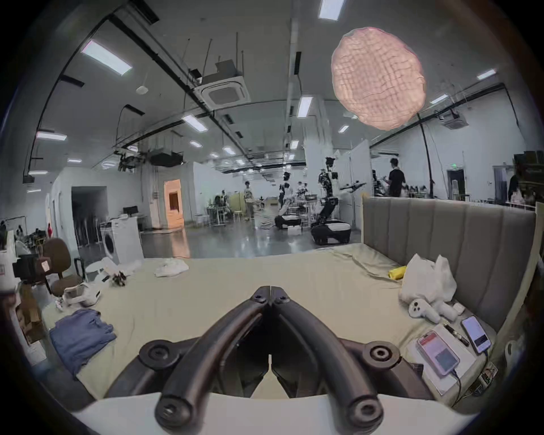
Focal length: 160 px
(1) So how far away from us is the point at column 331, row 140 in this picture, in m? Tell me briefly.
Solution: Approximately 5.72 m.
(2) The point at column 175, row 102 to the point at column 213, row 311, how far, in m? Tell me briefly.
Solution: It comes to 6.70 m.
(3) Which of the point at column 306, row 237 and the point at column 175, row 102 is the camera farther from? Tell me briefly.
Solution: That would be the point at column 175, row 102.
(4) Distance of the point at column 229, row 200 from the lens, in m? Tell me briefly.
Solution: It's roughly 7.26 m from the lens.
(5) how far away is the point at column 370, row 215 from the camera in this shot
Give it in m. Tell me briefly.
Solution: Approximately 0.96 m.
